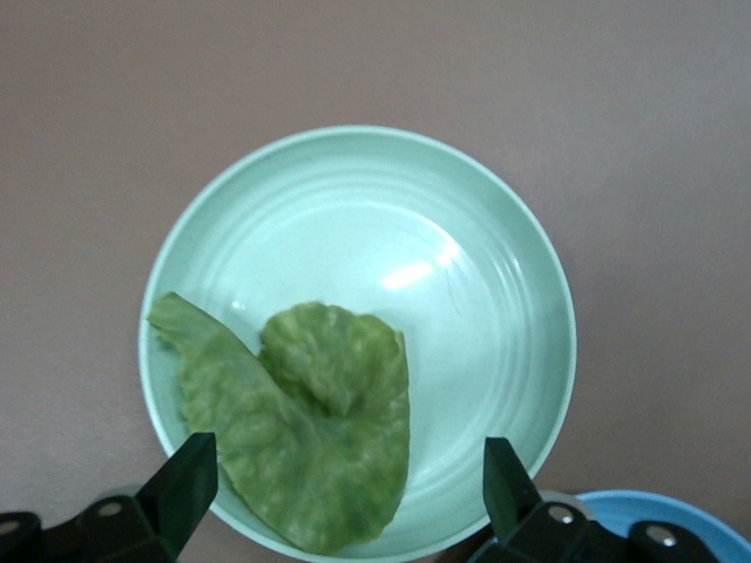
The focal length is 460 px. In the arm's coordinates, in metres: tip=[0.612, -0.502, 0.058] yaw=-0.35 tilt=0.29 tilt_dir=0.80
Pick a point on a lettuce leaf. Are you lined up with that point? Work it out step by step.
Lettuce leaf: at (309, 415)
Where the gripper would land: (344, 436)
Gap right in the image ≈ -0.017 m
Gap up in the image ≈ 0.010 m
Image right, in the arm's axes = (cos(yaw), sin(yaw)) = (cos(-0.35), sin(-0.35)) = (0.939, -0.343)
Image up, in the arm's axes = (-sin(yaw), cos(yaw)) = (0.343, 0.939)
Move = gap right × image right + gap up × image up = -0.017 × (0.939, -0.343) + 0.010 × (0.343, 0.939) = (-0.013, 0.015) m
Target = tip + move = (0.612, -0.502) + (-0.013, 0.015) = (0.599, -0.487) m
Distance to move = √((-0.013)² + 0.015²) = 0.01985 m
Lined up (within 0.02 m)? 0.01985 < 0.02, so yes
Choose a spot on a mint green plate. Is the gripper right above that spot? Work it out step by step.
Mint green plate: at (381, 222)
Where the gripper would land: (344, 436)
Gap right in the image ≈ 0.022 m
Gap up in the image ≈ 0.110 m
Image right, in the arm's axes = (cos(yaw), sin(yaw)) = (cos(-0.35), sin(-0.35)) = (0.939, -0.343)
Image up, in the arm's axes = (-sin(yaw), cos(yaw)) = (0.343, 0.939)
Move = gap right × image right + gap up × image up = 0.022 × (0.939, -0.343) + 0.110 × (0.343, 0.939) = (0.058, 0.096) m
Target = tip + move = (0.612, -0.502) + (0.058, 0.096) = (0.670, -0.406) m
Distance to move = √(0.058² + 0.096²) = 0.112 m
Lined up (within 0.02 m)? 0.112 ≥ 0.02, so no
